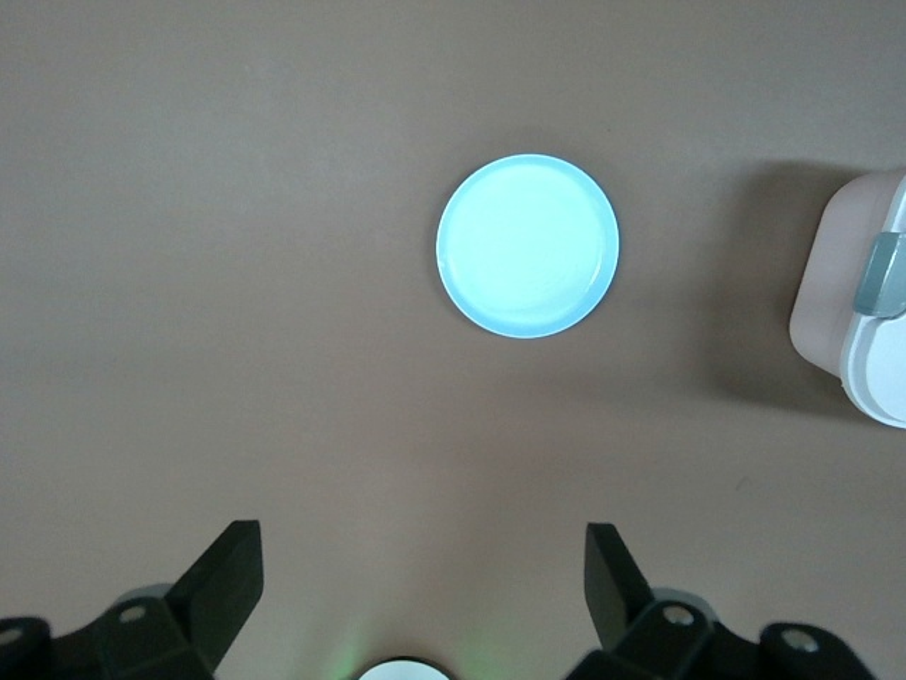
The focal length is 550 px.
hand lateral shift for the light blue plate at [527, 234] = 3.2 inches to the right
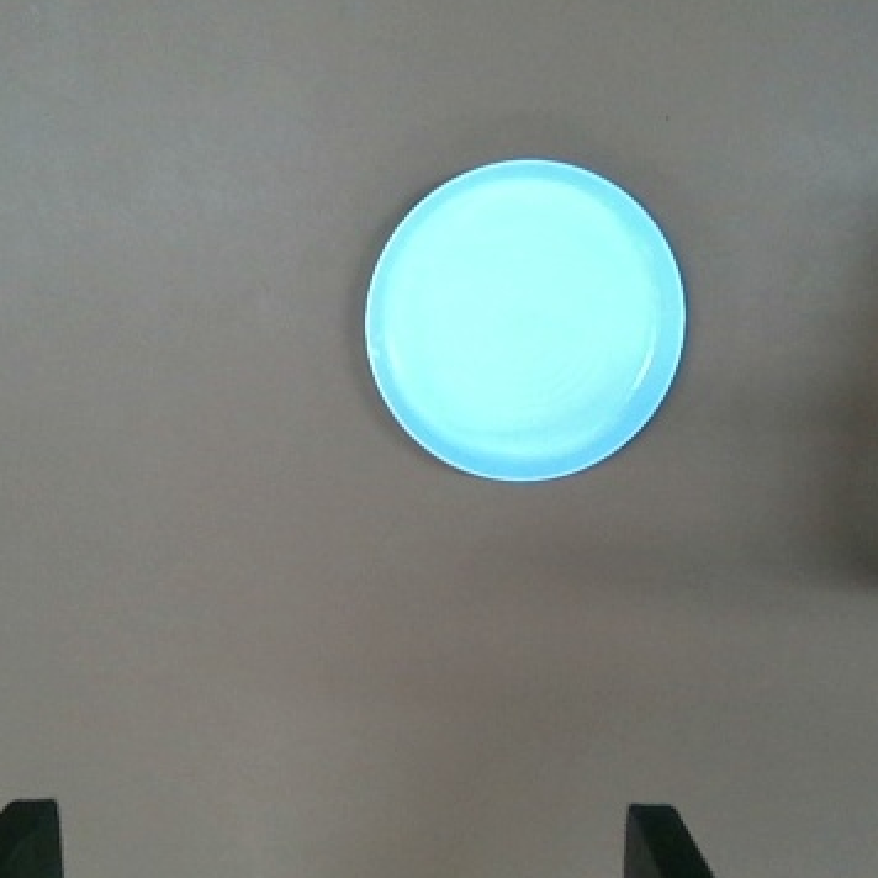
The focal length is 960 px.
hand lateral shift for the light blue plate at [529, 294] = 3.3 inches to the right
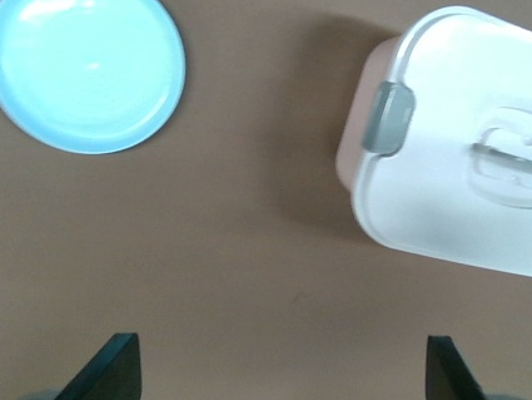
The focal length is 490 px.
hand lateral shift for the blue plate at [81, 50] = 8.8 inches to the left
